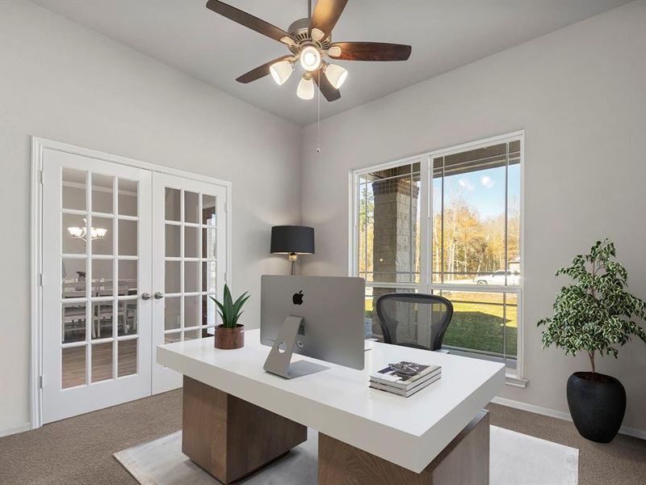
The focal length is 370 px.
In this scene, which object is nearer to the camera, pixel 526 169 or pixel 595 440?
pixel 595 440

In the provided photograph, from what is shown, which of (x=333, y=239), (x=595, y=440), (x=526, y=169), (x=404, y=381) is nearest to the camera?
(x=404, y=381)

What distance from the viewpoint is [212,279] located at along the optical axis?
3.97 meters

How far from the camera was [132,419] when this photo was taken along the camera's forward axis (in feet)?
9.25

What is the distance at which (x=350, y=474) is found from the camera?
1.44 meters

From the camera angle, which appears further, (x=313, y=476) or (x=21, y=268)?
(x=21, y=268)

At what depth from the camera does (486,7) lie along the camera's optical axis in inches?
110

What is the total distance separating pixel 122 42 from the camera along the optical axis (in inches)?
127

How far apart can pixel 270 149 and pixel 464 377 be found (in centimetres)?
371

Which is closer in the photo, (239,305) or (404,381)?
(404,381)

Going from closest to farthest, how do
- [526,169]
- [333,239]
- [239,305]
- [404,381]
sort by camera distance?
[404,381]
[239,305]
[526,169]
[333,239]

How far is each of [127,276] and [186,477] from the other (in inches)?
73.1

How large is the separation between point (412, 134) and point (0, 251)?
12.1 feet

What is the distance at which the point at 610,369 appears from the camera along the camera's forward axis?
2.78 m

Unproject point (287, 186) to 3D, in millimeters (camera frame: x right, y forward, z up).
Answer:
(-463, 4882, 732)

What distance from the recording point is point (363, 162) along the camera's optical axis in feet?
14.4

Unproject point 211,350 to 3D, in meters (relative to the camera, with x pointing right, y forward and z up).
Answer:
(-0.63, 2.08, -0.60)

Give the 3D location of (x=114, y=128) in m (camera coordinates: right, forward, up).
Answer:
(-1.81, 3.19, 0.99)

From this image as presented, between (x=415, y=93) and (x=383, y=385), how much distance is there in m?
3.35

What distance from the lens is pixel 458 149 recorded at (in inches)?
147

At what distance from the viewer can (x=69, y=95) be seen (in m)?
2.91

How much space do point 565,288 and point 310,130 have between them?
3488mm

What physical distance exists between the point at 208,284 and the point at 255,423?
84.3 inches
